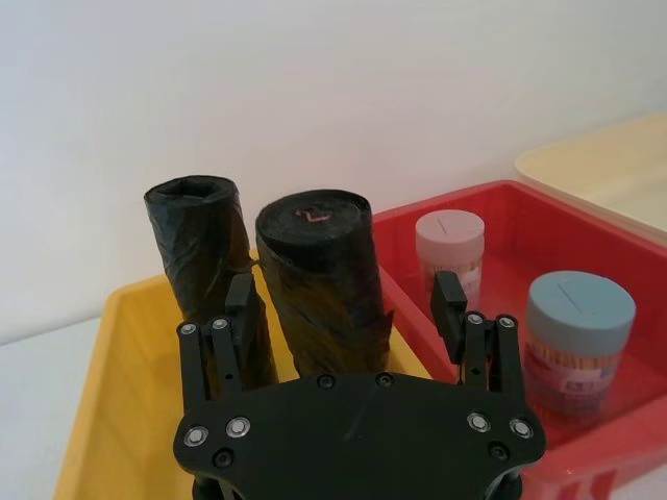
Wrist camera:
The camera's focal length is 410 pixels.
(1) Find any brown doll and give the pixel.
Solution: I can't find the brown doll in this picture.
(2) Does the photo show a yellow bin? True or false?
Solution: true
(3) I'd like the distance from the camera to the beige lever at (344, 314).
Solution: I don't see a beige lever.
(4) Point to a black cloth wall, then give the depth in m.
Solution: I don't see a black cloth wall.
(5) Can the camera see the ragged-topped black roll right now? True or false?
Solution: true
